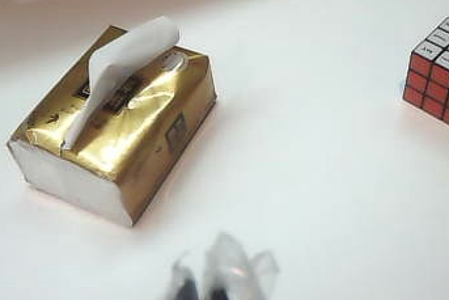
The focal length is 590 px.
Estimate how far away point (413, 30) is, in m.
0.57
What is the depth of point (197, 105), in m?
0.48
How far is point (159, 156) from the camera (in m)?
0.44
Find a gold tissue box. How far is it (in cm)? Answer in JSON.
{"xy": [135, 138], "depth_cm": 42.3}
